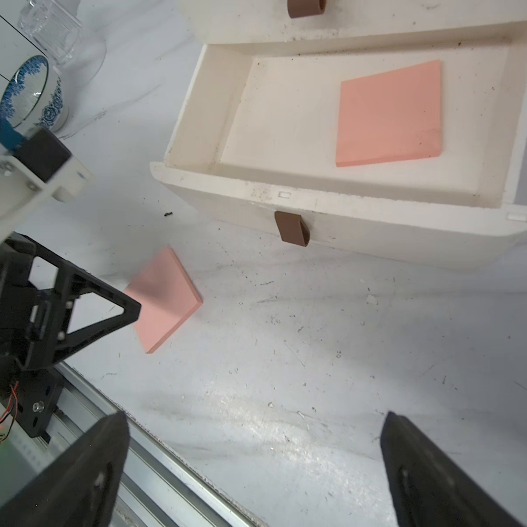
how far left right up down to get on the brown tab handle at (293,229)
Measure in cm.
right 2.8 cm, up 1.0 cm
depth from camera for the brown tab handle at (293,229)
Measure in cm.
22.4 cm
